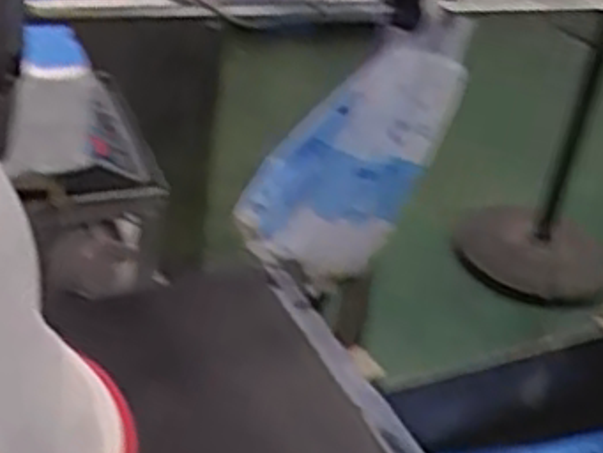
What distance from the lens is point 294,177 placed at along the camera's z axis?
1.06 meters

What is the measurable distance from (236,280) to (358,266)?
0.17 metres

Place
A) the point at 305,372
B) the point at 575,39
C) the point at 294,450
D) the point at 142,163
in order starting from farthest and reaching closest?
1. the point at 575,39
2. the point at 142,163
3. the point at 305,372
4. the point at 294,450

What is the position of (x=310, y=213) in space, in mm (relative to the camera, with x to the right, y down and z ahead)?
(9, -14, 1039)

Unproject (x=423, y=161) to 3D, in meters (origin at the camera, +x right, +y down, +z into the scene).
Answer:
(0.130, -0.069, 1.080)

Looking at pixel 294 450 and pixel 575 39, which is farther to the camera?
pixel 575 39

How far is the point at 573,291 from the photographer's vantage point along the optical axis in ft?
8.45

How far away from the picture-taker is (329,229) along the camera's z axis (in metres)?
1.03

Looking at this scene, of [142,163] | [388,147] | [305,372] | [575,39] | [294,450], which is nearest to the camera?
[294,450]

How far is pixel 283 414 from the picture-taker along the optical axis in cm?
84.9

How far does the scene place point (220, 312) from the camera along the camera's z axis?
95.3 cm

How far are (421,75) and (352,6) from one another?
0.349 feet

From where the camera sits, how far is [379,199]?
105.1cm

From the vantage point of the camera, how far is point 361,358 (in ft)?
3.24

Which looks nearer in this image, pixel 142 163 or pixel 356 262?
pixel 356 262

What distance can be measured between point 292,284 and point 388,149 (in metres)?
0.17

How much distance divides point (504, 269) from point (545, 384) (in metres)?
1.53

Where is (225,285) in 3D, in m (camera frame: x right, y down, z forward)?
(-0.076, 0.059, 1.001)

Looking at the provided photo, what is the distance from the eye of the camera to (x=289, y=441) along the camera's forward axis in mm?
824

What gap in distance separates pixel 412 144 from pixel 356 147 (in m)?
0.09

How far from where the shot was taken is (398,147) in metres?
1.04

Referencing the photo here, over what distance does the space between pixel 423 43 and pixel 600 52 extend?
1.63 m

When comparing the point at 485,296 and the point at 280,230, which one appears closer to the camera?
the point at 280,230
